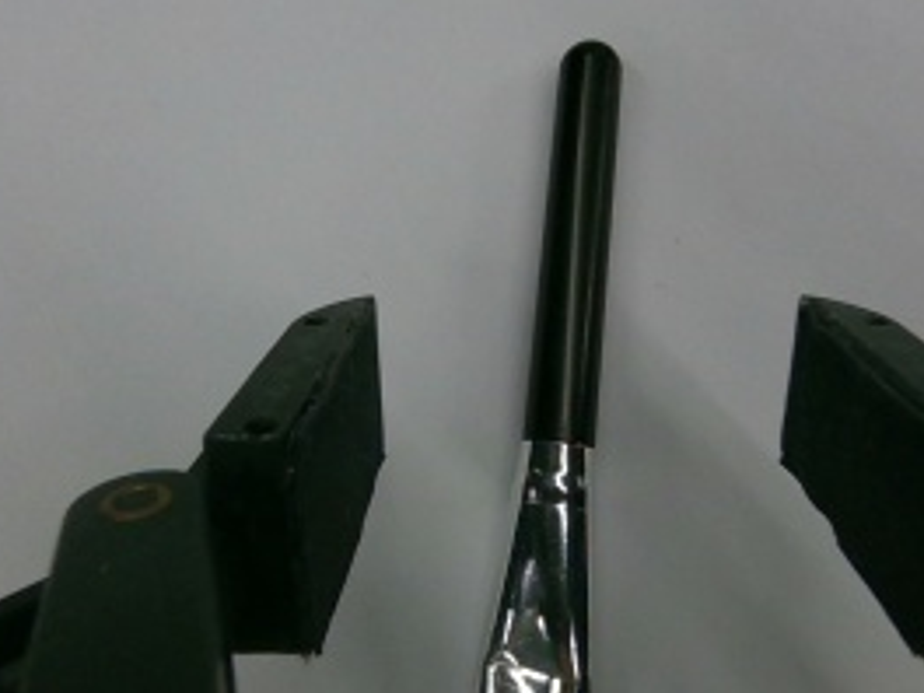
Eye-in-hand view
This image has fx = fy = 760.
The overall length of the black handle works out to 71 mm.
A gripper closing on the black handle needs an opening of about 11 mm.
